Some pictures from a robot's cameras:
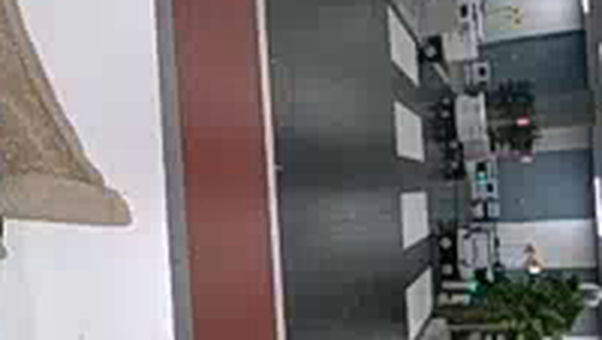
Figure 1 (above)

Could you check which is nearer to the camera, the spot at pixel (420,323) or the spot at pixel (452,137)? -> the spot at pixel (420,323)
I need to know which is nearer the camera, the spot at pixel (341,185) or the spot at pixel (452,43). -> the spot at pixel (341,185)
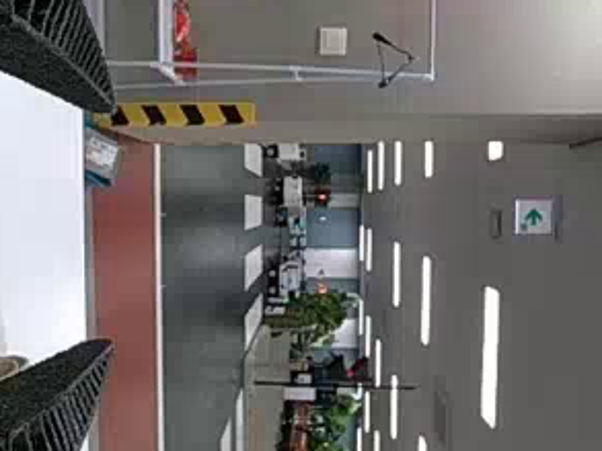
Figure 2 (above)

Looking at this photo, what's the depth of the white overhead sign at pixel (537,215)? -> about 2.95 meters
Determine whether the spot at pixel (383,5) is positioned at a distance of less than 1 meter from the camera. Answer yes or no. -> no
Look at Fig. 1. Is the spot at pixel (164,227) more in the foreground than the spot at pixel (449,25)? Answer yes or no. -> yes
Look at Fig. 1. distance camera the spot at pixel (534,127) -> about 12.90 meters
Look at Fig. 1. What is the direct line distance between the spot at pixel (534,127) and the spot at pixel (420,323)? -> about 6.93 meters
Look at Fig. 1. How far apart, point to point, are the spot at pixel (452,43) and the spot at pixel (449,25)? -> about 0.66 meters
